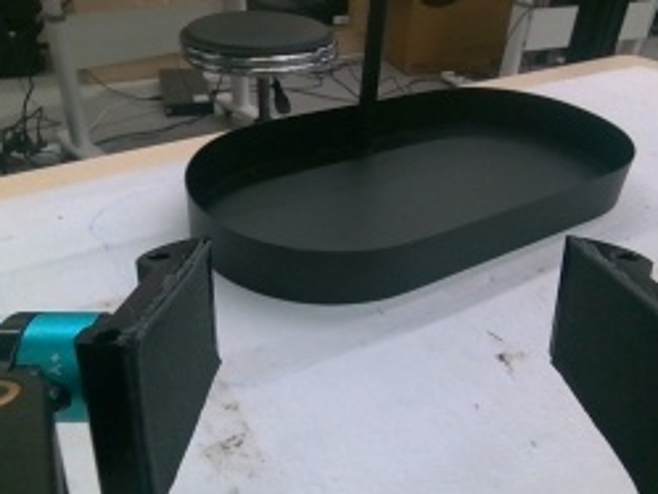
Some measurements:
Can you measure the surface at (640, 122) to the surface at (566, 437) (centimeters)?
It's about 37.6 cm.

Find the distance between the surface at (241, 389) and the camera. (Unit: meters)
0.222 m or so.

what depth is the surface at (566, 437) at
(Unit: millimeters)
I'd say 208 mm.

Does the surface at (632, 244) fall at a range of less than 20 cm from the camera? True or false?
false

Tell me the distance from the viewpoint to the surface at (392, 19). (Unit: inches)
About 104.3 in.

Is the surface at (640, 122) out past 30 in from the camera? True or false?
false

